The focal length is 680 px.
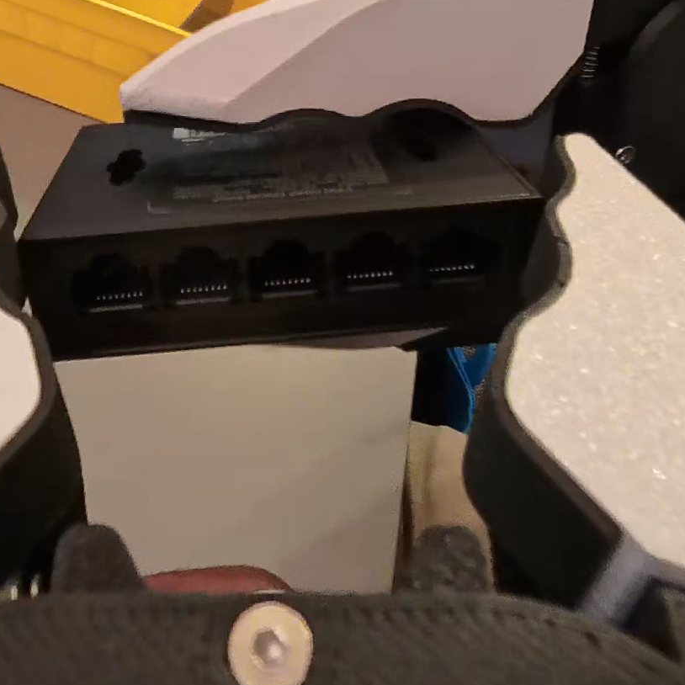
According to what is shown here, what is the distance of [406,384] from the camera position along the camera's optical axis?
405mm

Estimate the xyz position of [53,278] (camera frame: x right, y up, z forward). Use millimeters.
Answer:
(-46, 11, 102)

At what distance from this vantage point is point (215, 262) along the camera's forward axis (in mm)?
106

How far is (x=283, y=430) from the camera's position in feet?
1.200

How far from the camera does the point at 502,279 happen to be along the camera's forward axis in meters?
0.115

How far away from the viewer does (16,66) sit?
16.24 inches

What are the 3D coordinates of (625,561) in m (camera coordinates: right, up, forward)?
(0.024, -0.017, 0.068)

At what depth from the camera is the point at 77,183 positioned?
0.349 ft

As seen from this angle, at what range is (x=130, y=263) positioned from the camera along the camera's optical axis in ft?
0.345

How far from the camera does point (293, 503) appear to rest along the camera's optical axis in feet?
1.145

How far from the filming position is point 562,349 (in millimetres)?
83

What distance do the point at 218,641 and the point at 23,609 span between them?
0.049 ft

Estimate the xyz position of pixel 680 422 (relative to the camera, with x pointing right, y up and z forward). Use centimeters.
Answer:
(3.4, -0.7, 7.7)
